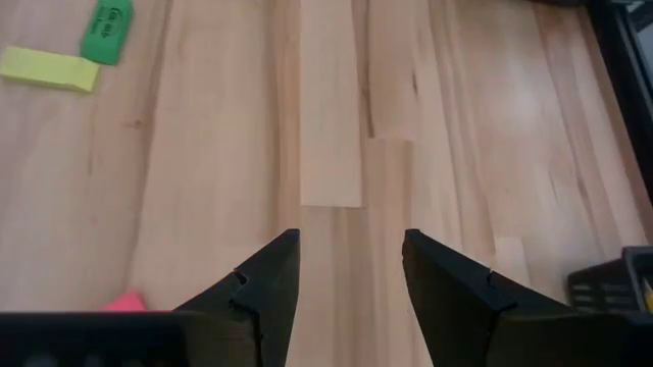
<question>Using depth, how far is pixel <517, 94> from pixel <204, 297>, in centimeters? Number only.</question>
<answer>30.1</answer>
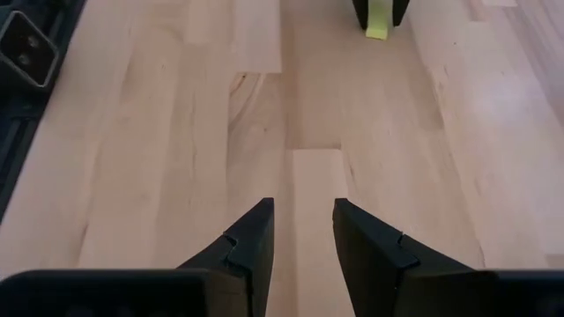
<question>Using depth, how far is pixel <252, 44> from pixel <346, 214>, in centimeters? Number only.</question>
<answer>22.8</answer>
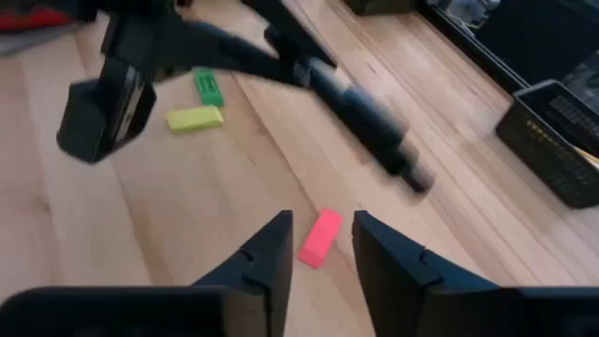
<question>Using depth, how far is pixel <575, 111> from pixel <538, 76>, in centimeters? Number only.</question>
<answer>191.4</answer>
